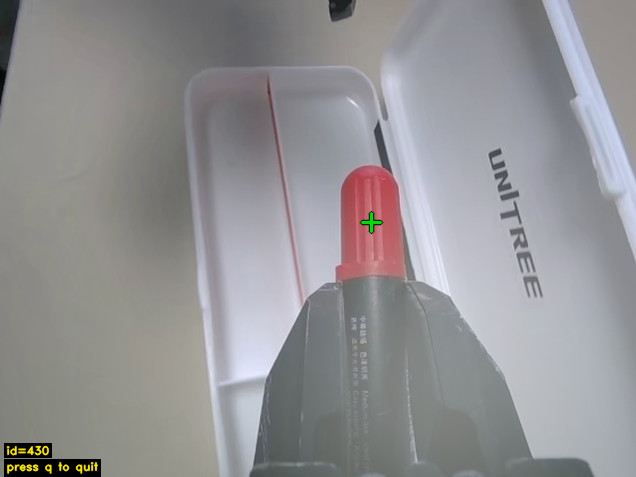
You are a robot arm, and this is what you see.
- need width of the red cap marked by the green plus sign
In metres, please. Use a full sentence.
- To fit around the red cap marked by the green plus sign, the fingers should spread 0.017 meters.
